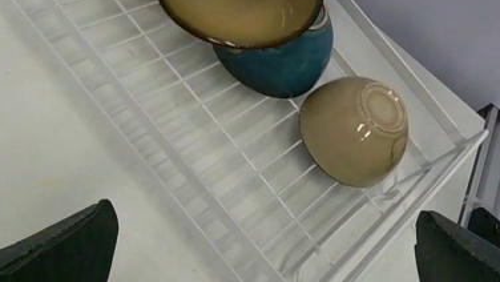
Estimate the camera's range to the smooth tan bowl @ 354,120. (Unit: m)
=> 0.464 m.
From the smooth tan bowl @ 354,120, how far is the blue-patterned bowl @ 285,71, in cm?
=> 7.7 cm.
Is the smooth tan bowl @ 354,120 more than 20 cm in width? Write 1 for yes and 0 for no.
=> 0
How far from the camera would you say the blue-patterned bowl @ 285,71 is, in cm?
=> 47.3 cm.
